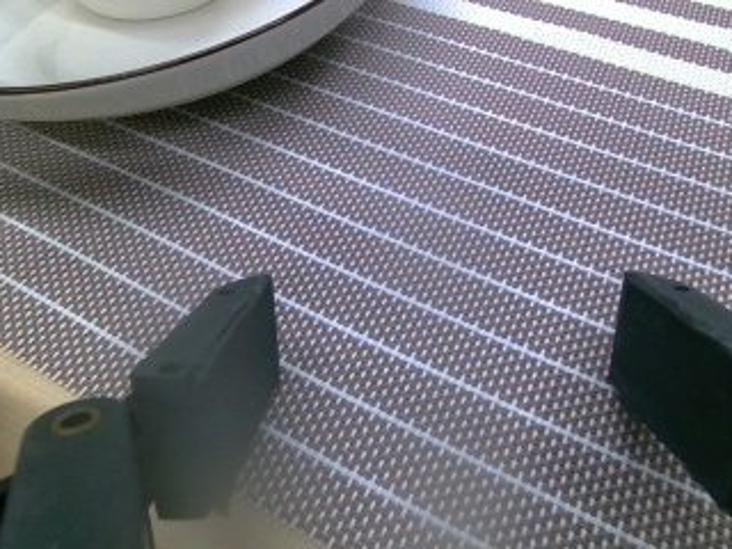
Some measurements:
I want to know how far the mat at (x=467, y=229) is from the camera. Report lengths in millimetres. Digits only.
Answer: 121
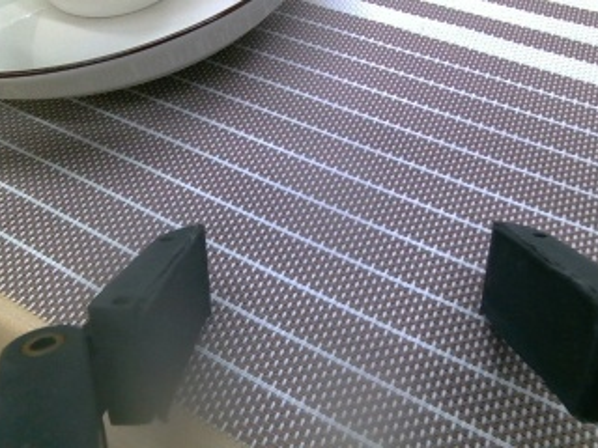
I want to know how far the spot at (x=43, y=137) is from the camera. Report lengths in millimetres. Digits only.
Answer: 138
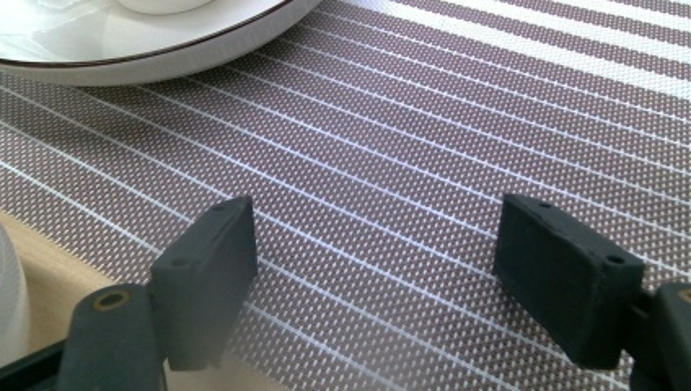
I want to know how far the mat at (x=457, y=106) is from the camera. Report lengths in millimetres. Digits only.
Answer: 136
